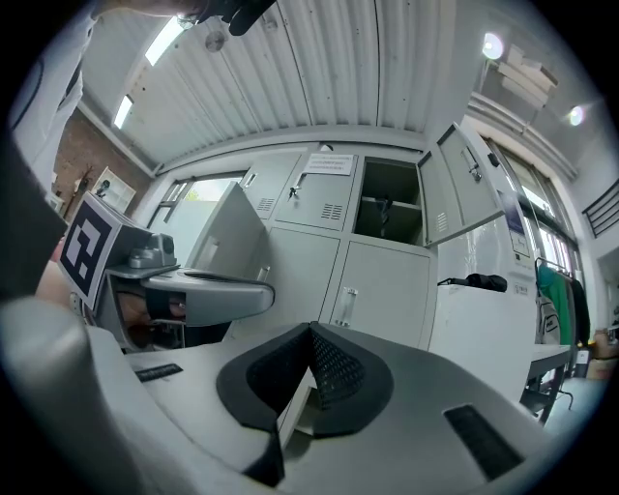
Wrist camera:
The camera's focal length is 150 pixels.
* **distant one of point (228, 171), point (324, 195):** point (228, 171)
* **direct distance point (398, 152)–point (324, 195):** 1.25 m
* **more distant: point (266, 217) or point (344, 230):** point (266, 217)
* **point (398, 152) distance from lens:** 1.15 m
